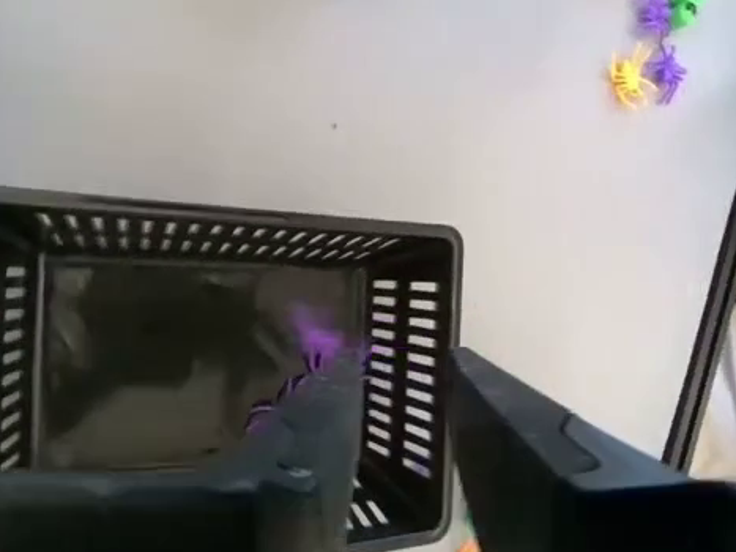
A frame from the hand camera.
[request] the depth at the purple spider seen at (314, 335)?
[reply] 0.220 metres.
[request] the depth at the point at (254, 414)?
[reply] 0.211 metres.
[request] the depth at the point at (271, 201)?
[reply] 0.215 metres.
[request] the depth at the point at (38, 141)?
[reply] 0.176 metres.
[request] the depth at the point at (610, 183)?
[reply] 0.301 metres.
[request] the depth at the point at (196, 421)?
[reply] 0.201 metres.
